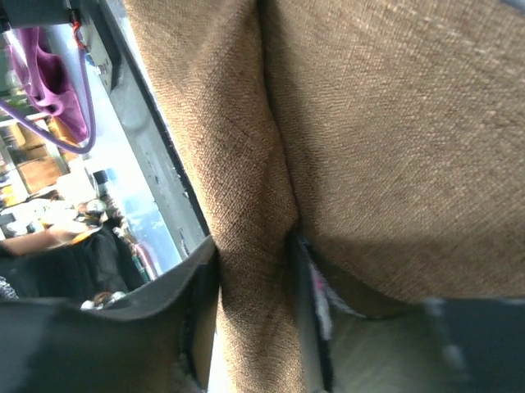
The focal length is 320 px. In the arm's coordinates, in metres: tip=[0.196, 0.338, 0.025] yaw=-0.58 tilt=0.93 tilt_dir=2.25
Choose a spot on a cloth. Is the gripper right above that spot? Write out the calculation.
Cloth: at (359, 123)
Spot straight below the gripper: (284, 226)
Error right in the picture ≈ 0.034 m
Error up in the picture ≈ 0.065 m
Picture right, in the arm's axes = (cos(yaw), sin(yaw)) = (cos(-0.58), sin(-0.58)) = (0.836, -0.548)
Picture up, in the arm's axes = (-sin(yaw), cos(yaw)) = (0.548, 0.836)
Move = error right × picture right + error up × picture up = 0.034 × (0.836, -0.548) + 0.065 × (0.548, 0.836) = (0.064, 0.036) m
Goal = tip + move = (0.196, 0.338) + (0.064, 0.036) = (0.260, 0.374) m
Distance to move = √(0.064² + 0.036²) = 0.073 m
Lined up (within 0.02 m)? 0.073 ≥ 0.02, so no
